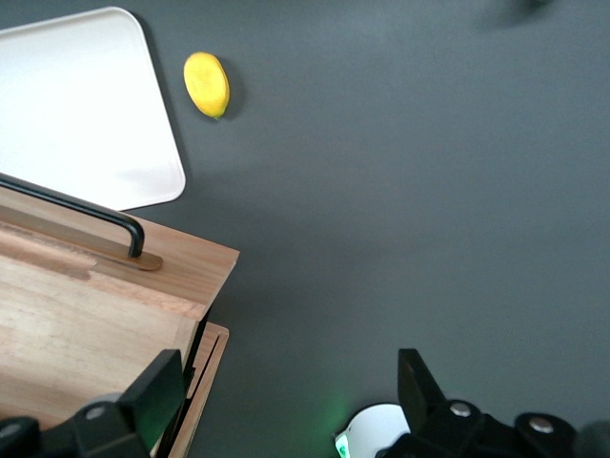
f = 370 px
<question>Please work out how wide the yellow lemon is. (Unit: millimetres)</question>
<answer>~56 millimeters</answer>
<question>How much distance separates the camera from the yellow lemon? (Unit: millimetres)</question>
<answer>~492 millimeters</answer>
